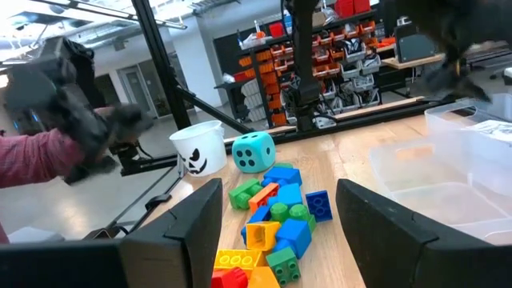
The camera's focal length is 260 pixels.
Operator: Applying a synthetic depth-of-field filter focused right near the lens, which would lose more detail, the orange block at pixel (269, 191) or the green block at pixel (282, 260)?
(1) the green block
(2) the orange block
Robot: (2) the orange block
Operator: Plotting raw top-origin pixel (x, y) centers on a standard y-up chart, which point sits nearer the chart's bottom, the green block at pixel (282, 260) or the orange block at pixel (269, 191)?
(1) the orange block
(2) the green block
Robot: (1) the orange block
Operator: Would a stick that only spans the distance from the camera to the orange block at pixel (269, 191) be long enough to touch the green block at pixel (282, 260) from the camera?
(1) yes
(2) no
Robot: (1) yes
